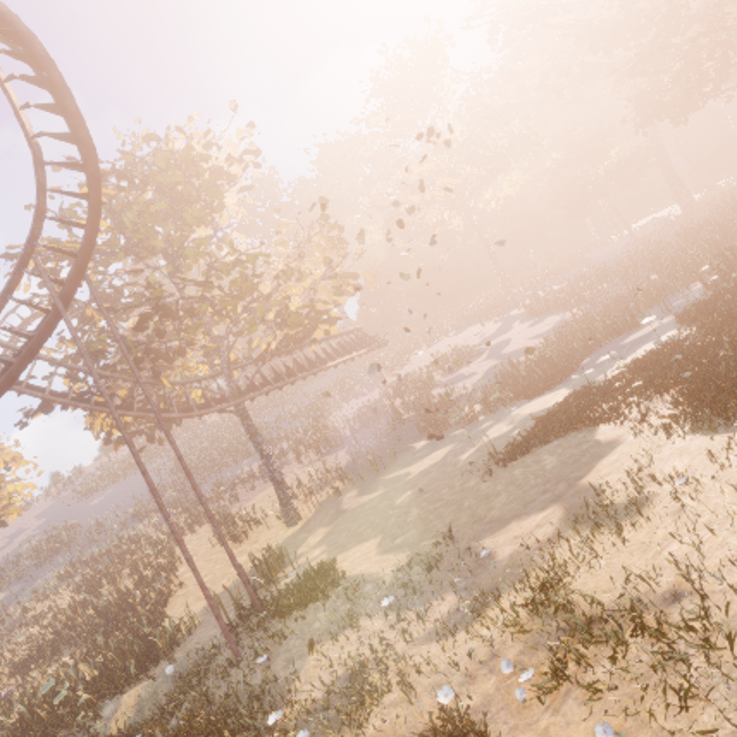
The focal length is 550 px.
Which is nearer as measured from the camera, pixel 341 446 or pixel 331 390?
pixel 341 446

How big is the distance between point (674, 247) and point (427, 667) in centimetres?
3664

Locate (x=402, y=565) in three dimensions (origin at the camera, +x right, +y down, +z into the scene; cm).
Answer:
(81, 477, 1411)

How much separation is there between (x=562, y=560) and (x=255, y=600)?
30.9ft

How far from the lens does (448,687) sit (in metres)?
8.65

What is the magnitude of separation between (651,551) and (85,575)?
36980 millimetres

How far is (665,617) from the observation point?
7168 millimetres

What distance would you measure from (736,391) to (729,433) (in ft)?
4.58

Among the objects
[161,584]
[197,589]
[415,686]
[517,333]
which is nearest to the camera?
[415,686]

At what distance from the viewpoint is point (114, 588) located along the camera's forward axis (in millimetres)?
29773

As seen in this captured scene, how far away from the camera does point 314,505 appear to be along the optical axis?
27.5 meters

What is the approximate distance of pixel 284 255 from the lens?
87.2 feet

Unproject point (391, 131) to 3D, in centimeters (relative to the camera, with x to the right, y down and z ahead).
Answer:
(219, -2276, 5071)

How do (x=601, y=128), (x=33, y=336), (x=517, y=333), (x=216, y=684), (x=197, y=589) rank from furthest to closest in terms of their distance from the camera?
(x=601, y=128) → (x=517, y=333) → (x=197, y=589) → (x=33, y=336) → (x=216, y=684)

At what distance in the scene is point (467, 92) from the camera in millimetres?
51990

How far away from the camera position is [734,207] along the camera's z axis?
39205 millimetres

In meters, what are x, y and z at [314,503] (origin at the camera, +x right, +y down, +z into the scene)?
(-2.75, 6.62, 28.37)

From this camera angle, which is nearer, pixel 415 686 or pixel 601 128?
pixel 415 686

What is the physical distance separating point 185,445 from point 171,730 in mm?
54864

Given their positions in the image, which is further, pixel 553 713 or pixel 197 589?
pixel 197 589

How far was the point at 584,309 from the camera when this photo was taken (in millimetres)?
37717

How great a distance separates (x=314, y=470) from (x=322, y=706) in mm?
20300

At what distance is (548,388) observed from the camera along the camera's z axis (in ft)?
83.5
